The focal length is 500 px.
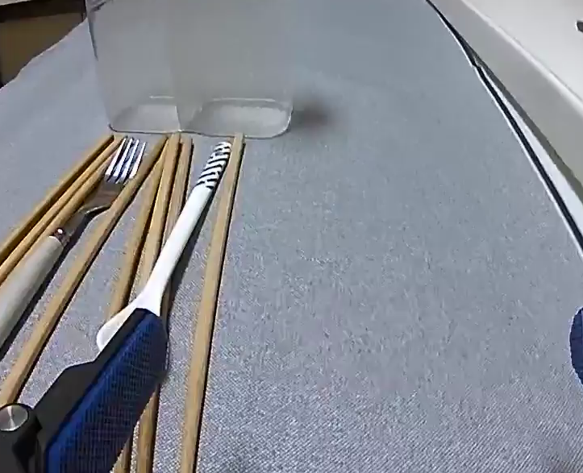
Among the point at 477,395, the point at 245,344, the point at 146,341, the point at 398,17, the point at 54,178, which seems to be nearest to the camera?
the point at 146,341

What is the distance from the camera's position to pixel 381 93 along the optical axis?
1.242ft

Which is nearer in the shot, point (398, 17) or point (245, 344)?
point (245, 344)

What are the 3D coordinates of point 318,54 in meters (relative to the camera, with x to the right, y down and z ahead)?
(0.023, -0.175, 0.455)

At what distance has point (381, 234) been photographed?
0.248 m

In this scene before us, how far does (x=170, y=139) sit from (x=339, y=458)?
0.787ft

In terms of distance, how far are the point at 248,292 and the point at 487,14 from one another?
35.3 centimetres

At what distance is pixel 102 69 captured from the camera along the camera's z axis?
328 mm

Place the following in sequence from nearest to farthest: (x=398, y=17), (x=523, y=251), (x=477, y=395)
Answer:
1. (x=477, y=395)
2. (x=523, y=251)
3. (x=398, y=17)

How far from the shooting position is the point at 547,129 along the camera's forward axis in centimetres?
28.0

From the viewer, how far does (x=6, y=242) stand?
24.5cm

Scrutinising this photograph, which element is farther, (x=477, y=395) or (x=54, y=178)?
(x=54, y=178)

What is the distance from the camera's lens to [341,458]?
0.158 meters

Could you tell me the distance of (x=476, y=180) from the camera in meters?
0.280

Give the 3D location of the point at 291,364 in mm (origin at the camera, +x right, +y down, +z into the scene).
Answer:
(-1, 50, 191)

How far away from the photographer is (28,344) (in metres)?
0.193

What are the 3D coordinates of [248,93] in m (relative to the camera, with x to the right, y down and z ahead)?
(-0.030, -0.096, 0.324)

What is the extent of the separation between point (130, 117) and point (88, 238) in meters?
0.127

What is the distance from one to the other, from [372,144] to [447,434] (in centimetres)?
20.7

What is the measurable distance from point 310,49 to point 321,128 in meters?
0.167

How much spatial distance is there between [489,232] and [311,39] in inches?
12.95

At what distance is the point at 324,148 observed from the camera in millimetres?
318

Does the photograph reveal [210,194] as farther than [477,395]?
Yes
